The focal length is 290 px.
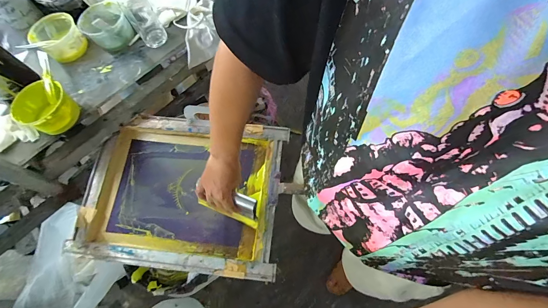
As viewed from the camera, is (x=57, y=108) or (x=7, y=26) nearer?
(x=57, y=108)

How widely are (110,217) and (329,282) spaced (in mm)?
931

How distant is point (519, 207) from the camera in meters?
0.209

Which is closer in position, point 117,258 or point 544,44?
point 544,44

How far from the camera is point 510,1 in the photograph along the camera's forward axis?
143 millimetres

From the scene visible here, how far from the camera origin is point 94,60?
763mm

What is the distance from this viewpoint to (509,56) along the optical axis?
0.513 ft

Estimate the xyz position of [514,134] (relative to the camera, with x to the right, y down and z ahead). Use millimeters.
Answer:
(157, -13, 187)

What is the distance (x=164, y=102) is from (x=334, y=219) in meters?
0.623

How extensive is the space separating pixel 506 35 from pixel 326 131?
18.9 centimetres

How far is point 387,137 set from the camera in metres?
0.248

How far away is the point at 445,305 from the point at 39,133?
0.849 m

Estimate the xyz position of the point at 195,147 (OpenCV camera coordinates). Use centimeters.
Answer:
(-21.0, -1.7, 76.7)

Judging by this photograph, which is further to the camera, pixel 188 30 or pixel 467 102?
pixel 188 30

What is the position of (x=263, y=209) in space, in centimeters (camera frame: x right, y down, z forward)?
(-2.6, 13.3, 69.0)

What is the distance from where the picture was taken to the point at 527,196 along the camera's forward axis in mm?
202

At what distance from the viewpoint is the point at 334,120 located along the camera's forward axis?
11.77 inches

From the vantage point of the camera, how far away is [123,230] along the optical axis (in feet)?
2.320

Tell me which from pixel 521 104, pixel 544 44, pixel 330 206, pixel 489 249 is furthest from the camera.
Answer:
pixel 330 206

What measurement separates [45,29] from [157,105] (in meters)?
0.334

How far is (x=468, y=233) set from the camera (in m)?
0.249

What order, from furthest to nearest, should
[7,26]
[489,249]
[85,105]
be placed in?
[7,26] > [85,105] > [489,249]

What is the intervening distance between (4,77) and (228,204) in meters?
0.601
